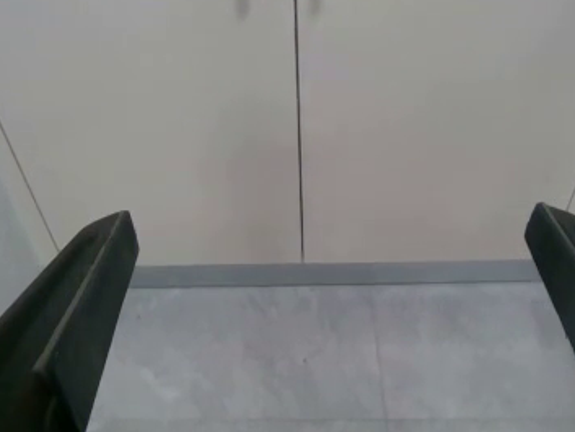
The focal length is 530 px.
Question: I'd like the distance from the camera to the floor tiles at (313, 390). Round it. Tell me briefly.
Answer: Approximately 0.82m.

Question: Judging from the image, how far is the floor tiles at (313, 390) from the point at (331, 392)? Round it. Tell me briefly.
Answer: About 0.03m apart.

Question: So is the point at (305, 401) further from the camera than 0.3m, would you say?
Answer: yes

Question: Depth estimate for the point at (59, 114), please. Round it. Tell me briefly.
Answer: 0.71m, roughly.

Question: How far is the point at (303, 43) away from the point at (497, 369)? Round it. Tell me briefly.
Answer: It's about 0.59m.

